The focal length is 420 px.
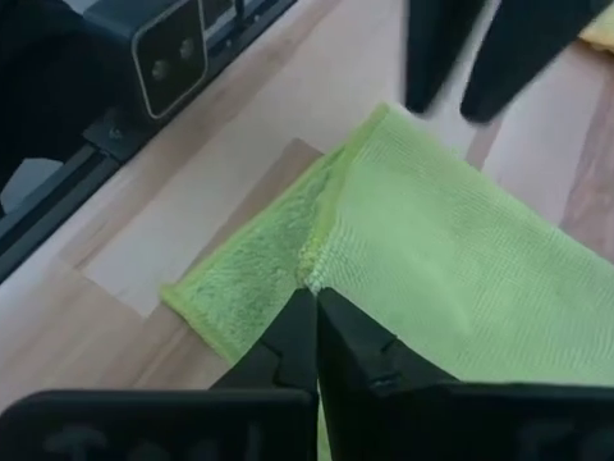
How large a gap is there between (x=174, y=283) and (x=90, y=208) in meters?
0.051

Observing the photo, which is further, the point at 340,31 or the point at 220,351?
the point at 340,31

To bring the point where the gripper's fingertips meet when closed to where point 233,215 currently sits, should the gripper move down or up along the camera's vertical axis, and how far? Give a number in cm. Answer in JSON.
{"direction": "up", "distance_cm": 2.5}

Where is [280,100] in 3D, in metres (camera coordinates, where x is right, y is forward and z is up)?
(-0.014, 0.218, 0.068)

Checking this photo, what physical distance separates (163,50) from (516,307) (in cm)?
18.3

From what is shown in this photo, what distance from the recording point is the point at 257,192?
7.44 inches

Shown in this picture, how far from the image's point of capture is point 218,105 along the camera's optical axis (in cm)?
21.0

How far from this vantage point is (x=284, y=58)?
0.234 m

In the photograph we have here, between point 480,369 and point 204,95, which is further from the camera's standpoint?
point 204,95

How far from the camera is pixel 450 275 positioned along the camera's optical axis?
185 millimetres

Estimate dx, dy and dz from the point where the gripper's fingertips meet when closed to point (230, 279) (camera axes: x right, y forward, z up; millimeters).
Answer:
(-31, 57, -1)

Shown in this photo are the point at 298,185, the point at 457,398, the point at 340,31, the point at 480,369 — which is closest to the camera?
the point at 457,398

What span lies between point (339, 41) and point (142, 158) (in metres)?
0.138

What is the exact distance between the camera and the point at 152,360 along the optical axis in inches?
5.79

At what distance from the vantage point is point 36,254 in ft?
0.514

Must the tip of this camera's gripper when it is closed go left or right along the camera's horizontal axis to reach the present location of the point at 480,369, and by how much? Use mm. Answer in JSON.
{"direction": "right", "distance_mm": 67}

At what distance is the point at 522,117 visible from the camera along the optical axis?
244mm

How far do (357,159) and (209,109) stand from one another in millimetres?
78

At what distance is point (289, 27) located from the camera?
0.248m

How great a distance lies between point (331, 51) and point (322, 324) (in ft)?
0.658

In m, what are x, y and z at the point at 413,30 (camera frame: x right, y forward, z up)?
(0.028, 0.112, 0.053)

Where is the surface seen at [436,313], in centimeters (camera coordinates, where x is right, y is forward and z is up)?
(5.3, 17.5, -3.4)

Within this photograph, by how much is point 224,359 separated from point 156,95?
0.114 metres

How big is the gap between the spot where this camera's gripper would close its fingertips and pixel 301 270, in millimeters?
63

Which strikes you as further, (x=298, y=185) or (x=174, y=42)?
(x=298, y=185)

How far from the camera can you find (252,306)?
0.163 metres

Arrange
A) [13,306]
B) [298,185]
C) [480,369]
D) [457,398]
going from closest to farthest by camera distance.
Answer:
[457,398], [13,306], [480,369], [298,185]
